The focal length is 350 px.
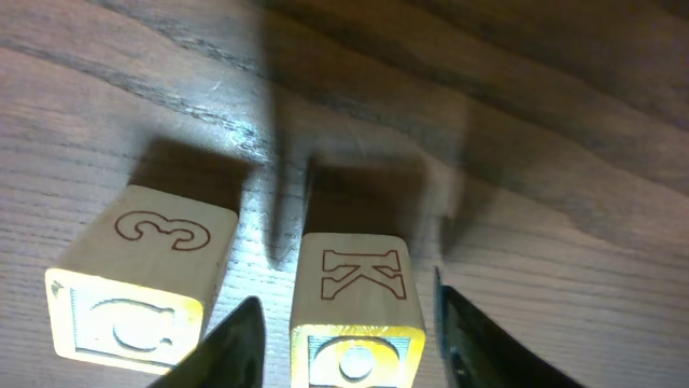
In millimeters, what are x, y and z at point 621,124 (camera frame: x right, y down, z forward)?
(67, -16, 82)

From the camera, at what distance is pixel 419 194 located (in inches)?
3.63

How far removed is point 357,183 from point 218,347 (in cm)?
4.9

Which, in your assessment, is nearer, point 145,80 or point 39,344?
point 145,80

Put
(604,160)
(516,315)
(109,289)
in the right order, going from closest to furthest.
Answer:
1. (109,289)
2. (604,160)
3. (516,315)

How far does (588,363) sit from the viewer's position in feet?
0.443

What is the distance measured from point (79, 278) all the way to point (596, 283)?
0.140 metres

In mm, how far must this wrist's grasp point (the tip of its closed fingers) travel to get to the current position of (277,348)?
46

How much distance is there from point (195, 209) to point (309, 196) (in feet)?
0.097

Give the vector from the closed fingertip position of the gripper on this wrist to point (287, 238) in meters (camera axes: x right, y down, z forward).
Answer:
(-0.015, -0.022, 0.005)

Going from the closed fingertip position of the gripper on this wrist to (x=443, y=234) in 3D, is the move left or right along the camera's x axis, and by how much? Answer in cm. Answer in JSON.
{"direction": "right", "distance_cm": 2.9}

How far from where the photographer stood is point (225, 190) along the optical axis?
0.091 m

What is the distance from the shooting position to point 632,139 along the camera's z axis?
0.277 feet

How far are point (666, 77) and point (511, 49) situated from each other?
36 mm

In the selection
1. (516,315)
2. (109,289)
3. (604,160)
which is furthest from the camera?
(516,315)

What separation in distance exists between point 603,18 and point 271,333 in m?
0.126

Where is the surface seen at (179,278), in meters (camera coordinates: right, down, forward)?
(-0.033, 0.018, 0.072)

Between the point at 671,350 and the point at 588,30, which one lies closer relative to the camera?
the point at 588,30

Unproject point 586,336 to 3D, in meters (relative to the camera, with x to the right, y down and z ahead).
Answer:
(0.089, 0.053, 0.126)

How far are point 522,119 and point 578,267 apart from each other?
0.189 feet

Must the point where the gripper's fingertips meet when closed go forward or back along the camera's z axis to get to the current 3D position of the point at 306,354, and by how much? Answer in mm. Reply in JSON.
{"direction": "back", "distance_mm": 18}

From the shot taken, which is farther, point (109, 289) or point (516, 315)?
point (516, 315)

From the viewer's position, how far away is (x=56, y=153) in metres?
0.084

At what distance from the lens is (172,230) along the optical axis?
8.2 centimetres

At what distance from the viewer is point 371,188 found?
0.091m

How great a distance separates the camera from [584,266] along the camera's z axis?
0.352ft

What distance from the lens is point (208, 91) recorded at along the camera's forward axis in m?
0.077
